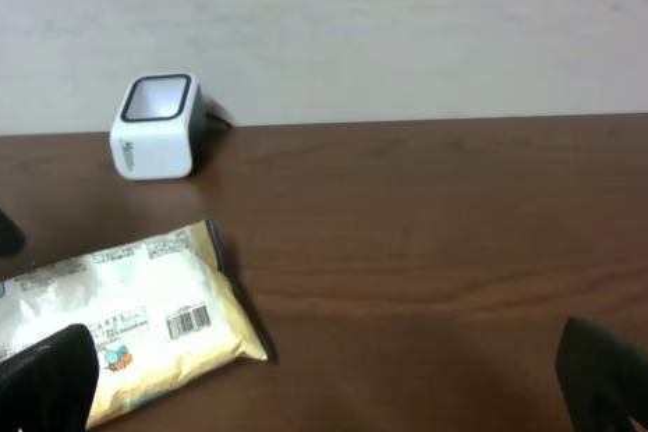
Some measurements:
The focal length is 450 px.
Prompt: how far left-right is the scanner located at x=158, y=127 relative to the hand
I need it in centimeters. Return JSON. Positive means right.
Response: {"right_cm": -17.2}

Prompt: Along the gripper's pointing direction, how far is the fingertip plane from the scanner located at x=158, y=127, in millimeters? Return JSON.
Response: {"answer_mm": 387}

